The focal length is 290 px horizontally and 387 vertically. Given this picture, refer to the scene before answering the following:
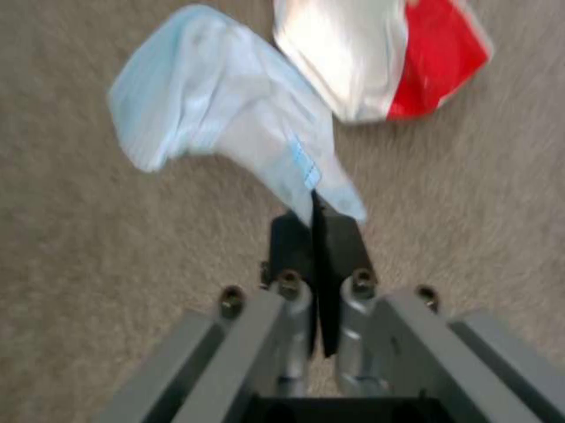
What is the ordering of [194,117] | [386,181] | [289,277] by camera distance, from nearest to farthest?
[289,277], [194,117], [386,181]

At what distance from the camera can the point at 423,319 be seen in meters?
0.07

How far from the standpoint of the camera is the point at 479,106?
194 millimetres

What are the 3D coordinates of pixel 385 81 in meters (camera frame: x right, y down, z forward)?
(0.056, -0.054, 0.159)

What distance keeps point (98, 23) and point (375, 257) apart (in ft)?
0.66

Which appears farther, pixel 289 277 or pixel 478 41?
pixel 478 41

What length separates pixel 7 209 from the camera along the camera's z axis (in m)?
0.15

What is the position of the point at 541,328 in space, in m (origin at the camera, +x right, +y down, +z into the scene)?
(0.153, 0.052, 0.170)

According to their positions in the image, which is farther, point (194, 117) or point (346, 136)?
point (346, 136)

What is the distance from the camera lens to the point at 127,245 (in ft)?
0.52

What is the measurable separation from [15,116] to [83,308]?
9.2 centimetres

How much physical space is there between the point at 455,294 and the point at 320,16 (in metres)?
0.15

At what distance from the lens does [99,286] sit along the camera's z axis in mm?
154

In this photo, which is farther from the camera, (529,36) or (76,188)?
(529,36)

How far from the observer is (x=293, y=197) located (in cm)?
13.1

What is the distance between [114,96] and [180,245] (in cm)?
7.6

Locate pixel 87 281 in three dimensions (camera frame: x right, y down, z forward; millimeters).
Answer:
(-106, 28, 154)

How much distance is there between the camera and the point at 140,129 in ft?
0.50

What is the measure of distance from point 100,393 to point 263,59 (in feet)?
0.52

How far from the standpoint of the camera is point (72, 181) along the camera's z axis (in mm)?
160

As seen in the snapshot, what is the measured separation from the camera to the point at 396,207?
17.8 centimetres

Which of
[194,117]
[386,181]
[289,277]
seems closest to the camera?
[289,277]

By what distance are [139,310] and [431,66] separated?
0.617ft
